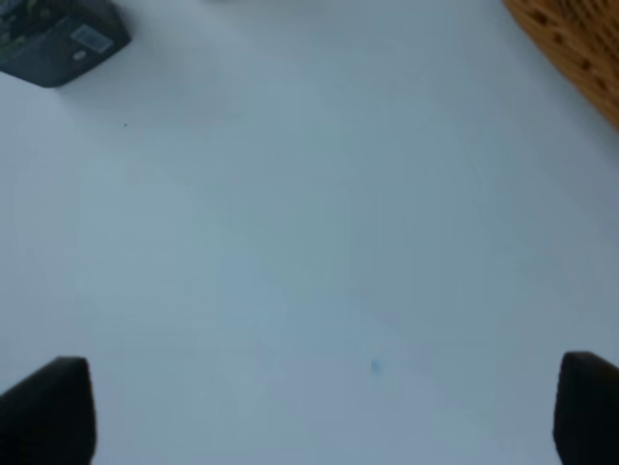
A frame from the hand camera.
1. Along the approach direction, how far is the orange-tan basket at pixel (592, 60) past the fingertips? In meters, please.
0.214 meters.
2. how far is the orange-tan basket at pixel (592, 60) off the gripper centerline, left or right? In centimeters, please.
Right: 14.1 centimeters.
